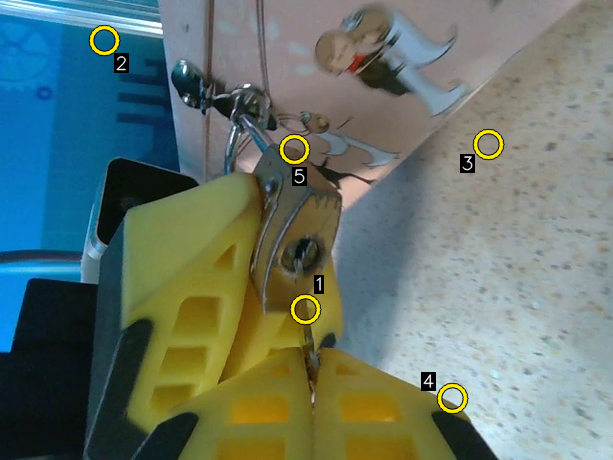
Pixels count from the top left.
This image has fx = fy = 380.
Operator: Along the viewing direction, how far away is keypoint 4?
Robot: 0.198 meters.
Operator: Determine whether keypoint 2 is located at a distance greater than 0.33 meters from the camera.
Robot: Yes.
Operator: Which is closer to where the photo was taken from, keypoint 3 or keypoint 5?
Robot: Keypoint 5.
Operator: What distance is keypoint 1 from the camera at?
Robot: 0.087 meters.
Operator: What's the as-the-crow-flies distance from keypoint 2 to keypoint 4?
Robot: 0.863 meters.
